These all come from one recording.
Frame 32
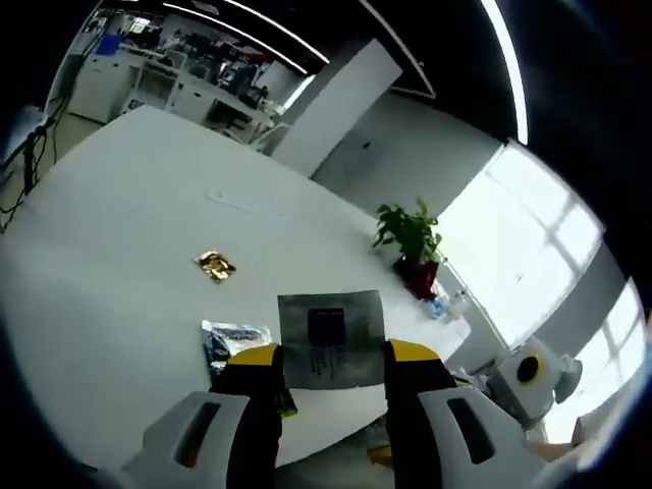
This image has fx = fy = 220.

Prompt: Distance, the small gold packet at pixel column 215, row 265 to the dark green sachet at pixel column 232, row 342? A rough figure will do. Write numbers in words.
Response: Fifteen centimetres

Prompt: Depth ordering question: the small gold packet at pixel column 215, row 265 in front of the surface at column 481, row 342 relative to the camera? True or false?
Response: True

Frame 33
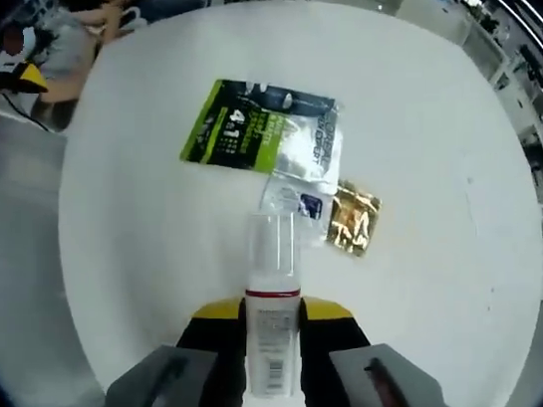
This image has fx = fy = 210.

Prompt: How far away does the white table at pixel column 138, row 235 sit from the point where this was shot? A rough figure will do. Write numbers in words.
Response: Eighteen centimetres

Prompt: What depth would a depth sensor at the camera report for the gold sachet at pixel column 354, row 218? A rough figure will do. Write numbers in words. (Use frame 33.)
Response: Nineteen centimetres

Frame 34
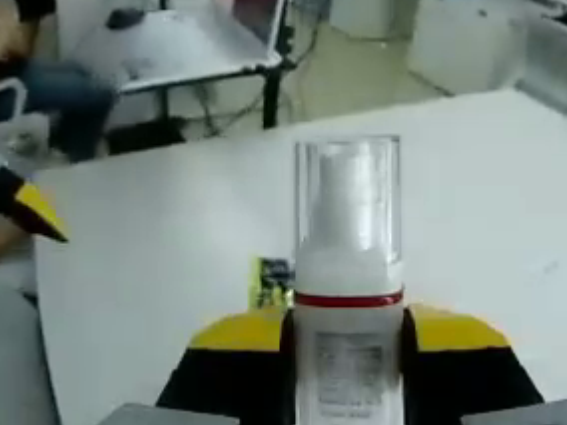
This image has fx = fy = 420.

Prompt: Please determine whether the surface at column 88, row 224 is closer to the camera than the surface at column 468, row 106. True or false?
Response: True

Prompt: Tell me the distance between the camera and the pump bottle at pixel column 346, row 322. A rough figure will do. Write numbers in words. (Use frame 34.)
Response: Ten centimetres

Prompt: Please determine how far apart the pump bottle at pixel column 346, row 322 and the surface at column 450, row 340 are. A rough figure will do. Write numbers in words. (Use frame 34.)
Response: Three centimetres

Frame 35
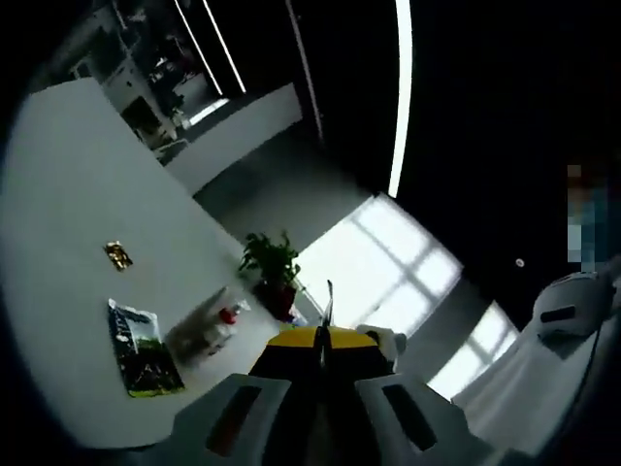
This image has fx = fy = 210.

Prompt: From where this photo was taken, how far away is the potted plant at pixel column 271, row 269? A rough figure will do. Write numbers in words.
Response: One hundred nine centimetres

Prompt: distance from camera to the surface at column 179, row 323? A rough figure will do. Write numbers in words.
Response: Twenty-eight centimetres

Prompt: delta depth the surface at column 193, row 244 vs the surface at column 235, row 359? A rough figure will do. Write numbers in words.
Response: Thirty centimetres

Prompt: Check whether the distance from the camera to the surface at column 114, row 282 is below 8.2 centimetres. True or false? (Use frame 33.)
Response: False

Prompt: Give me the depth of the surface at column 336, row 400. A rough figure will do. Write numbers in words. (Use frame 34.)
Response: Eleven centimetres

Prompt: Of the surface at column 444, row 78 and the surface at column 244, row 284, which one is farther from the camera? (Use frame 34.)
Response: The surface at column 444, row 78

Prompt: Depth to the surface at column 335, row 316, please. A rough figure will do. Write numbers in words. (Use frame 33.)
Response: Eight centimetres

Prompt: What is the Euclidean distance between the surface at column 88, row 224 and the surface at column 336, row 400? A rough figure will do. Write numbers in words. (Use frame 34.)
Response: Forty-nine centimetres

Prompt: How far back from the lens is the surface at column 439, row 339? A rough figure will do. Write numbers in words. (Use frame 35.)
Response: One hundred ninety-four centimetres

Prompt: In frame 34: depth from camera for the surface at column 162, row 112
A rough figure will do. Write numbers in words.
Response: One hundred eighty-eight centimetres

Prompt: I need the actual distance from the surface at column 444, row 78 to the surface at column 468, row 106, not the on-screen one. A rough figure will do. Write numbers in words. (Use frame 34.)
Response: Two hundred five centimetres

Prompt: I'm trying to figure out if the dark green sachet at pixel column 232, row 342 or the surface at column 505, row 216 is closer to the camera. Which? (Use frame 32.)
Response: The dark green sachet at pixel column 232, row 342

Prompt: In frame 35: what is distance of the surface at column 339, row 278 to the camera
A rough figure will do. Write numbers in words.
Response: Two hundred fifty-eight centimetres

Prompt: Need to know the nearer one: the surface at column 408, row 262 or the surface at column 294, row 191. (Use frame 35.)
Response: The surface at column 408, row 262

